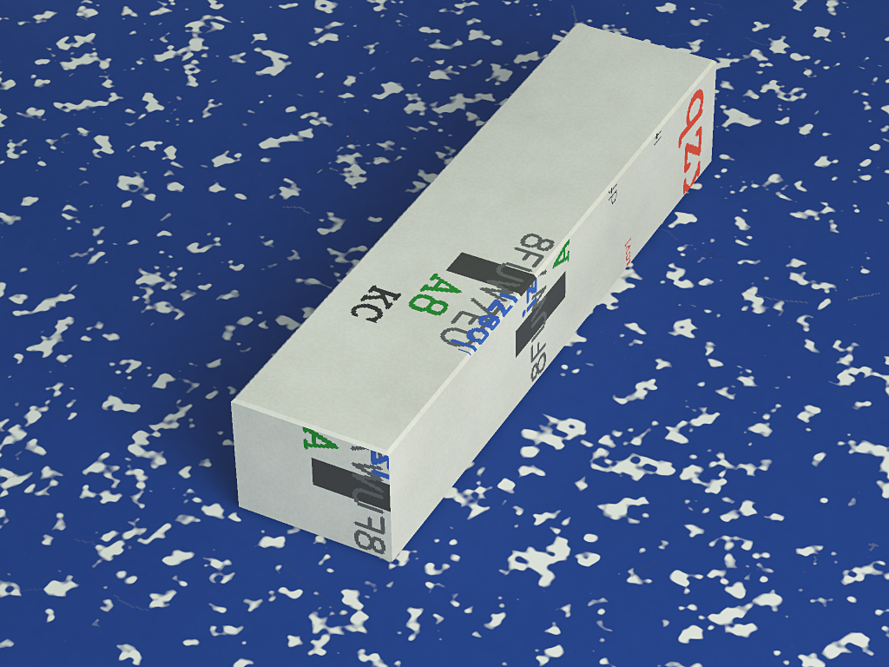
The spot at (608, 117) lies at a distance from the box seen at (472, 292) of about 0.083m.
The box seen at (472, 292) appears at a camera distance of 0.719m.
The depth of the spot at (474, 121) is 0.838m.
